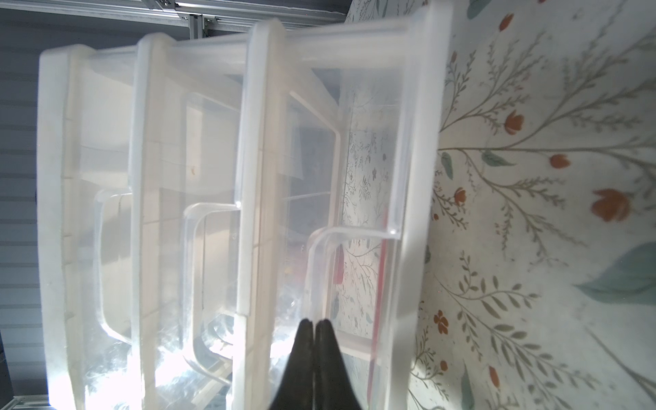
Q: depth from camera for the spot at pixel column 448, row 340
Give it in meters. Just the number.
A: 0.170
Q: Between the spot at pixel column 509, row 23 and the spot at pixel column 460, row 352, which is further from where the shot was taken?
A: spot at pixel column 460, row 352
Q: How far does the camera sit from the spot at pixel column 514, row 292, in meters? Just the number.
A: 0.121
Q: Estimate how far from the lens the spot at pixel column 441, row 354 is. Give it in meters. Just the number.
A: 0.178
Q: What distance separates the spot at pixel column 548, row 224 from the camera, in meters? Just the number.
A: 0.106
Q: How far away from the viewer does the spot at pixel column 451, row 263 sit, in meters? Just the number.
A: 0.169
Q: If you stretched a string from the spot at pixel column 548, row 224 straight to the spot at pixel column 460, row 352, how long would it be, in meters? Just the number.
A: 0.102
